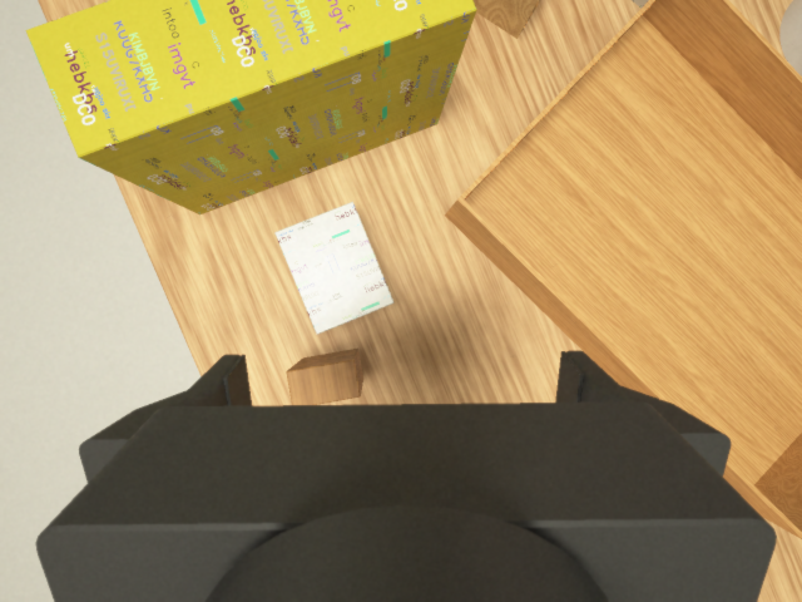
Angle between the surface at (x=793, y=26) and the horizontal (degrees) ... 90
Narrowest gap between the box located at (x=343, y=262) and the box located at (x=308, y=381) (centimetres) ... 2.0
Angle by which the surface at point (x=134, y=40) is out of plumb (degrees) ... 90
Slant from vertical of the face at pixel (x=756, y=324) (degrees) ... 90
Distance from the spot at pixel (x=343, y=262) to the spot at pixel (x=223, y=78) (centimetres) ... 16.3
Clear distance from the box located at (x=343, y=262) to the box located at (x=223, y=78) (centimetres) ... 4.5
